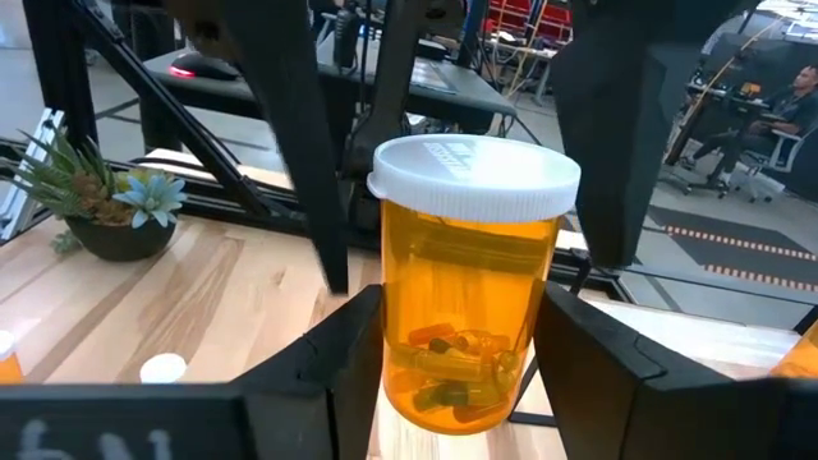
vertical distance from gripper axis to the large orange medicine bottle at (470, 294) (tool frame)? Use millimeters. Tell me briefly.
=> About 13 mm up.
